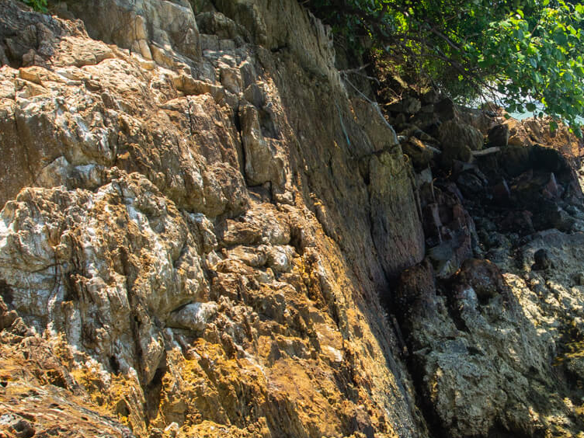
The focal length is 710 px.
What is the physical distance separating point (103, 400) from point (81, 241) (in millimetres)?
793

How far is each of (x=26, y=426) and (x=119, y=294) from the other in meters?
0.99

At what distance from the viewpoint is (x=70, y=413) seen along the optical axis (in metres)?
2.95

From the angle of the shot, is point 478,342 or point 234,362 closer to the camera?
point 234,362

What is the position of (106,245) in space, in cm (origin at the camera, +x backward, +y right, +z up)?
(-379, -89, -14)

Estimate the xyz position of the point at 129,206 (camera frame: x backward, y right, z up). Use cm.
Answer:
(-405, -84, 6)

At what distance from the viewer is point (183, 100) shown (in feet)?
15.8

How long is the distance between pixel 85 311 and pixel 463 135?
10071 millimetres

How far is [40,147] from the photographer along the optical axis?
3.89 metres

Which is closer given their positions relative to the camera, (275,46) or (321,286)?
(321,286)

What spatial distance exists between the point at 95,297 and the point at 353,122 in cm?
497

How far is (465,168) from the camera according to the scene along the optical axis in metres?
13.2

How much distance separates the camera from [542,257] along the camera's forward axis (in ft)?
34.6

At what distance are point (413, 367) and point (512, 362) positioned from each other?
1.26m

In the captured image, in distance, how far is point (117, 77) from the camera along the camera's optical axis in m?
4.51

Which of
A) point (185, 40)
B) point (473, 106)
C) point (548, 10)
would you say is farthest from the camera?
point (473, 106)

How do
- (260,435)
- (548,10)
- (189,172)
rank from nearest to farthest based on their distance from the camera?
(260,435), (189,172), (548,10)

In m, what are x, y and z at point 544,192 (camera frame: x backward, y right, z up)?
(-13.77, 5.12, 0.54)

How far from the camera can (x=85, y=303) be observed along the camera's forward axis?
3.57 m

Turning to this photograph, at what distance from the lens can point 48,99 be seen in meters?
4.01

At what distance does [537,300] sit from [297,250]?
5122mm

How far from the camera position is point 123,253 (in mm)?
3860

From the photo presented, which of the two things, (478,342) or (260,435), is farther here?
(478,342)
